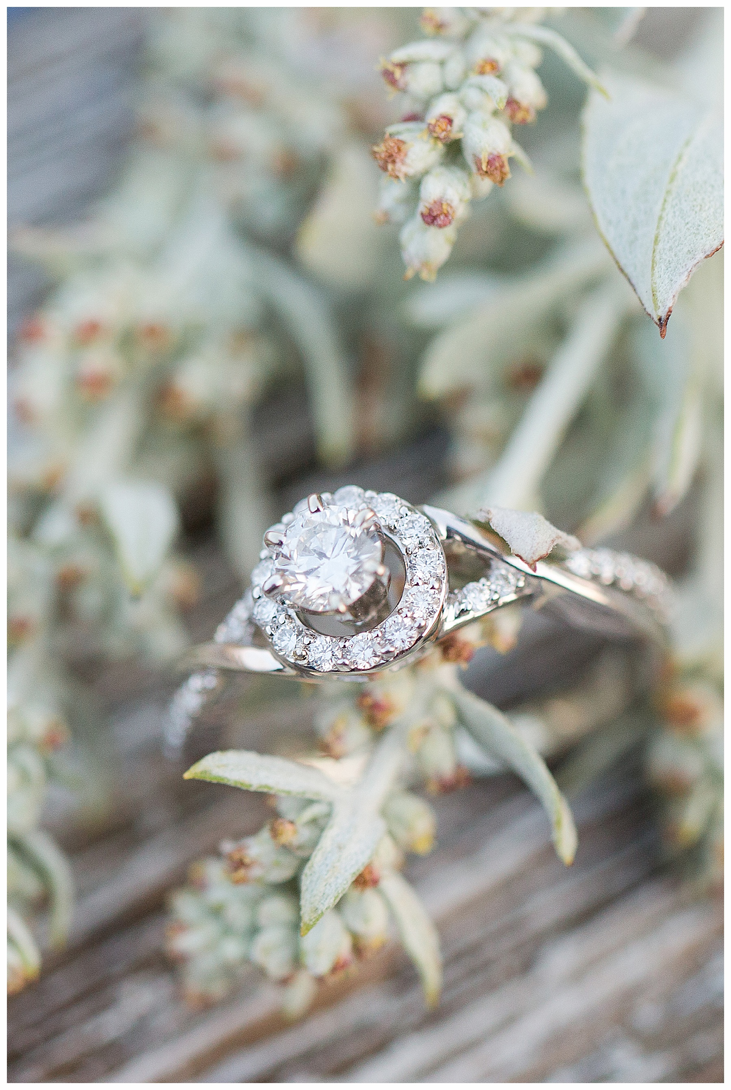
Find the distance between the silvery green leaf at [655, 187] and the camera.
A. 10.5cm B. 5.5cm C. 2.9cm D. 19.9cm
B
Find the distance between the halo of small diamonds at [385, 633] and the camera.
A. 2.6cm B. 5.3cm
B
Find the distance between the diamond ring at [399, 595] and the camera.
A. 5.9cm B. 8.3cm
A
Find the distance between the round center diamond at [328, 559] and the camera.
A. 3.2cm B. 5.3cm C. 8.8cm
B
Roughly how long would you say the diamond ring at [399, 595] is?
2.1cm
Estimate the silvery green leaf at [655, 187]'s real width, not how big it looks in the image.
0.6cm
